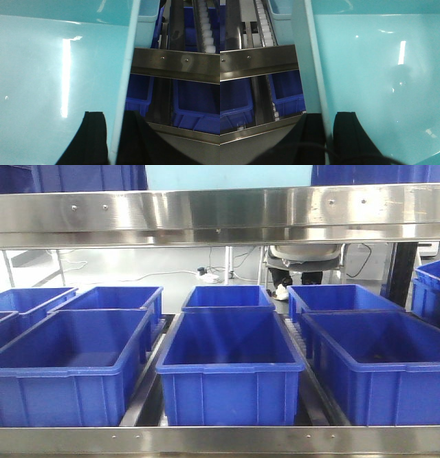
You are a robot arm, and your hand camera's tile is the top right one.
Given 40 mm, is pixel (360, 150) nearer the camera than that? no
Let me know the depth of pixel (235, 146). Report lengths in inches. 41.1 in
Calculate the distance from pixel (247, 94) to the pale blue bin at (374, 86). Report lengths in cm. 69.2 cm
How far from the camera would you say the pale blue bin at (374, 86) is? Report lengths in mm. 238 mm
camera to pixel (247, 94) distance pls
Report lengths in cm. 78.0 cm
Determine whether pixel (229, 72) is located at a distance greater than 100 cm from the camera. no
